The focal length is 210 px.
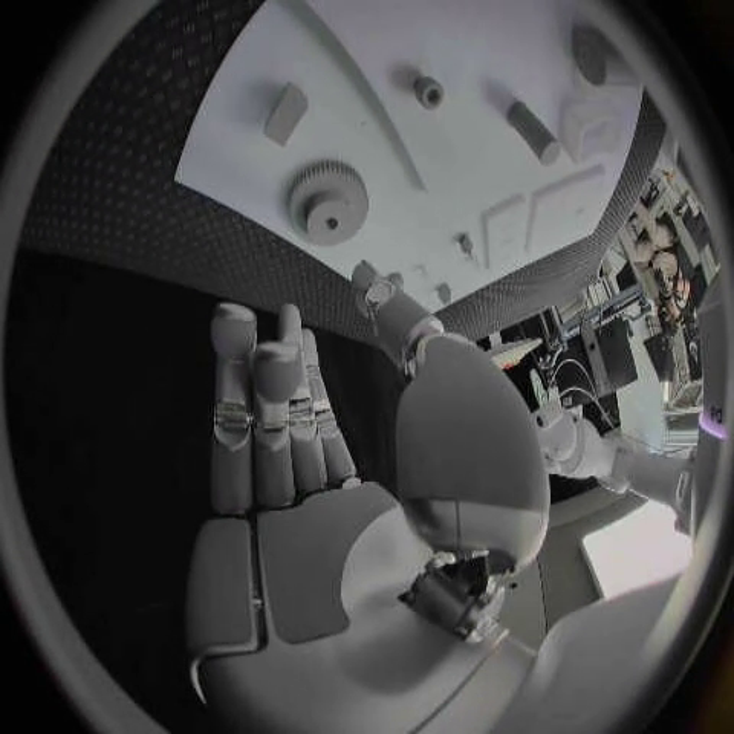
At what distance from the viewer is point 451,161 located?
0.112 meters

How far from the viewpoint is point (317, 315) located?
29.3 centimetres

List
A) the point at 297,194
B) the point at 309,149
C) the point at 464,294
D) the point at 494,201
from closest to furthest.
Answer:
1. the point at 309,149
2. the point at 297,194
3. the point at 494,201
4. the point at 464,294

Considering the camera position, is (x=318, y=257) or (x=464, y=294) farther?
(x=464, y=294)

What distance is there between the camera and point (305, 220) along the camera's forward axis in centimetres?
14.6

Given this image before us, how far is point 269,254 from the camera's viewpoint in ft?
0.559

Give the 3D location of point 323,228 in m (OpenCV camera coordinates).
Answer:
(-0.028, -0.083, 0.139)

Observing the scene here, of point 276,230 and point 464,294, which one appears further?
point 464,294

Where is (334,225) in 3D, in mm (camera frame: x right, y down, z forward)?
(-21, -86, 141)

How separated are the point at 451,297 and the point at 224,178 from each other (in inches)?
13.40

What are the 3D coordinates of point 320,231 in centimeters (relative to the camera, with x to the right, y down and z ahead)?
(-3.1, -8.2, 14.1)

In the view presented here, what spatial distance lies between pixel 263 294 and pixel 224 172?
0.432 feet

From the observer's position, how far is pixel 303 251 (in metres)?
0.180

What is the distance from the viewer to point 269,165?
0.101m

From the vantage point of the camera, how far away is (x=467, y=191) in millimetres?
144

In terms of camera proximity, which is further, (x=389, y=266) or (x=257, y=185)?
(x=389, y=266)

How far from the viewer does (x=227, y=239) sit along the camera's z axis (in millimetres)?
139

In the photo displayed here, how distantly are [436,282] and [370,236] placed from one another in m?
0.139

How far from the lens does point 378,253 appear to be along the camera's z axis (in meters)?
0.203

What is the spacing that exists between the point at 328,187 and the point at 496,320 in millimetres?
562

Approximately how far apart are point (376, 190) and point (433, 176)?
0.044 metres

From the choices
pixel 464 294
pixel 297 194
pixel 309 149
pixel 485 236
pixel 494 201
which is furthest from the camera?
pixel 464 294

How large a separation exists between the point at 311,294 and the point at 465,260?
20.5cm
